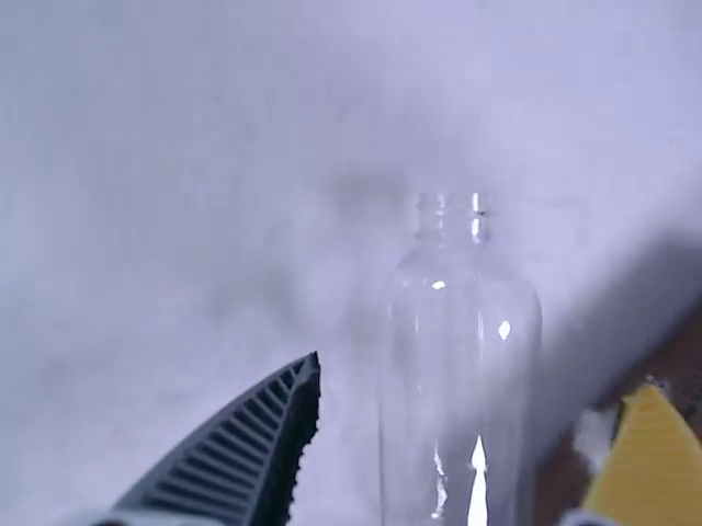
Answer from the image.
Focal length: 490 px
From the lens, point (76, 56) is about 11.7 centimetres away.
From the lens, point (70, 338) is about 12.7 centimetres away.
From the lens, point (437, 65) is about 13.7 centimetres away.
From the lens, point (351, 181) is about 13.7 centimetres away.
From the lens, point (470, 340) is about 14.7 centimetres away.
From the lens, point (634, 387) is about 16.0 centimetres away.
